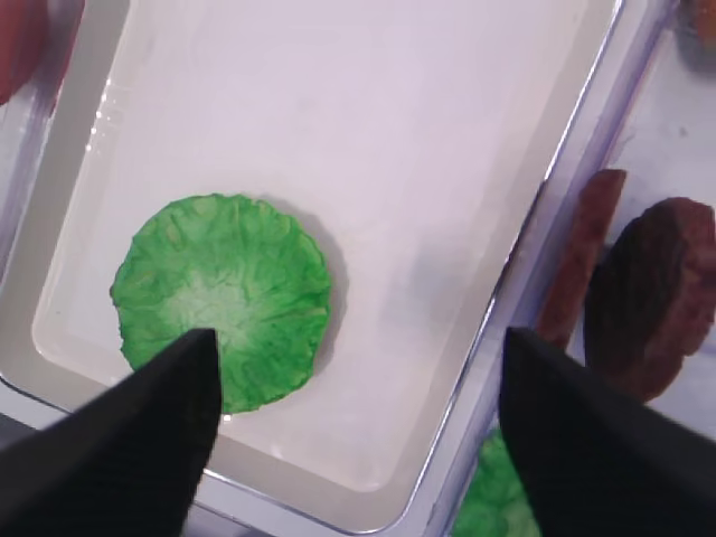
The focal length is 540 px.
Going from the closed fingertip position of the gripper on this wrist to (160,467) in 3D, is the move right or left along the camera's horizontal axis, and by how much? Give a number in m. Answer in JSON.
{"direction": "left", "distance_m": 0.033}

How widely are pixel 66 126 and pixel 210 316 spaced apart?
128mm

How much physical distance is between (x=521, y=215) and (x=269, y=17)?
17.1 centimetres

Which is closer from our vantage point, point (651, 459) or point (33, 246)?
point (651, 459)

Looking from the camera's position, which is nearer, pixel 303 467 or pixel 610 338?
pixel 610 338

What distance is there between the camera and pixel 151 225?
0.293 m

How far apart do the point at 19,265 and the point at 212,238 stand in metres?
0.113

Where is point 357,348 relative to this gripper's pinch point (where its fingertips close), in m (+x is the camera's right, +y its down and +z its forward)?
(-0.002, 0.030, 0.187)

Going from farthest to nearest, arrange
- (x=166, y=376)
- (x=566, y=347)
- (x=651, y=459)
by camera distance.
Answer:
(x=566, y=347) → (x=166, y=376) → (x=651, y=459)

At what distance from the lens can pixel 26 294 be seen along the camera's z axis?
317 millimetres

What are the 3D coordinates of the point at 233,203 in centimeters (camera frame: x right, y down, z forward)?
(-6.6, -2.5, 28.3)

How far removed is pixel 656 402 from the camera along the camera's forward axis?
0.296 m

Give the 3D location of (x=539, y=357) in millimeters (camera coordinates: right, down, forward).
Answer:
(33, 20, 102)

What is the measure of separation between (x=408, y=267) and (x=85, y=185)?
0.191 m

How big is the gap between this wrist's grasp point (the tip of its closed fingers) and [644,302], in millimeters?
146

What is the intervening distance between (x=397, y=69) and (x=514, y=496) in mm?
233

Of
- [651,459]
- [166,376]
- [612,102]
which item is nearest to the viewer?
[651,459]

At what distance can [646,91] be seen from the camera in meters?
0.278

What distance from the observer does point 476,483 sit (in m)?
0.296

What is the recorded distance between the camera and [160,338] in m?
0.299

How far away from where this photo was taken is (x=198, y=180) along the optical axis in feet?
1.014

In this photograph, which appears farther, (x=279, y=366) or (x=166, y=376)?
(x=279, y=366)

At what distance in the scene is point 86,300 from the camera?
1.064 feet

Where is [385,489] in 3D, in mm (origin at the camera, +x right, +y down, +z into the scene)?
(14, 136, 314)

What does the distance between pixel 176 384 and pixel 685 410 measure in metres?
0.292

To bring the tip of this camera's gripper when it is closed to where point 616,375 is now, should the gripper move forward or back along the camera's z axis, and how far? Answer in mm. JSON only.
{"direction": "forward", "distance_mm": 99}

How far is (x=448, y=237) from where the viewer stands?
0.296m
